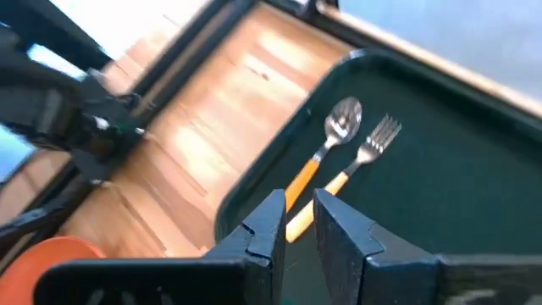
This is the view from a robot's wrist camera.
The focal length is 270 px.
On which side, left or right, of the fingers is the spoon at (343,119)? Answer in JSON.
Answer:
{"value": "right"}
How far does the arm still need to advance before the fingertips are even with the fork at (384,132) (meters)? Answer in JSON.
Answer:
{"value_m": 0.251}
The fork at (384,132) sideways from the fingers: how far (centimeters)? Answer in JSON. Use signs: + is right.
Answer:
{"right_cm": 13.2}
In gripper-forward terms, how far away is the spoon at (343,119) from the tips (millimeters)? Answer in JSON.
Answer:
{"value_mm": 264}
